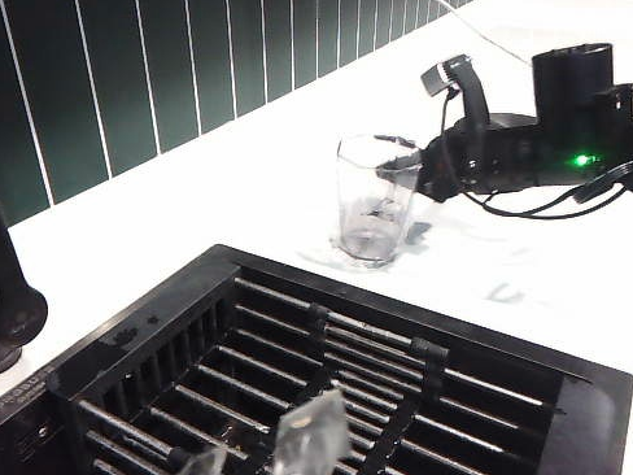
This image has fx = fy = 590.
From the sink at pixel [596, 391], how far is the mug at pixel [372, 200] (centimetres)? ~23.7 cm
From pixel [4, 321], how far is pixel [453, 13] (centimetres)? ~134.1 cm
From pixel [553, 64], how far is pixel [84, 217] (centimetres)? ~45.2 cm
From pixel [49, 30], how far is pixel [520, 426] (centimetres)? ~52.0 cm
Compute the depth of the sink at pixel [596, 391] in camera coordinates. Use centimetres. ~43.5 cm
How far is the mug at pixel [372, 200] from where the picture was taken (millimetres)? ~545 mm
